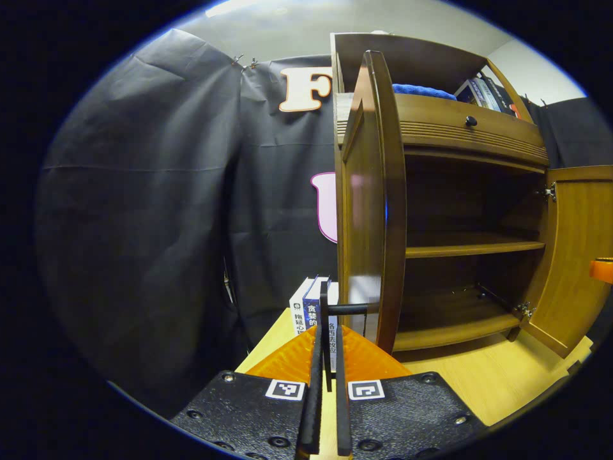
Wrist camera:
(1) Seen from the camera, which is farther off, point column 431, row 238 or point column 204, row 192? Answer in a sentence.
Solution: When point column 431, row 238 and point column 204, row 192 are compared by camera distance, the farther is point column 204, row 192.
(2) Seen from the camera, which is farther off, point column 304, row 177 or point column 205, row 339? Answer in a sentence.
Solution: When point column 304, row 177 and point column 205, row 339 are compared by camera distance, the farther is point column 304, row 177.
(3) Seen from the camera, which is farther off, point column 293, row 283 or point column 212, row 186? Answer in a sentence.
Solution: When point column 293, row 283 and point column 212, row 186 are compared by camera distance, the farther is point column 293, row 283.
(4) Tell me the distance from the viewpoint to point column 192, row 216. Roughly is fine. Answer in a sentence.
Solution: The camera depth at point column 192, row 216 is 0.51 meters.
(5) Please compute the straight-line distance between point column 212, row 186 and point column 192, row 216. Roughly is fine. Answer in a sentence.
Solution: Measured in 3D, the distance from point column 212, row 186 to point column 192, row 216 is 0.12 meters.
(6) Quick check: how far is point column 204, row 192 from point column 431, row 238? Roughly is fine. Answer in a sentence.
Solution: Going straight from point column 204, row 192 to point column 431, row 238 covers 0.64 meters.
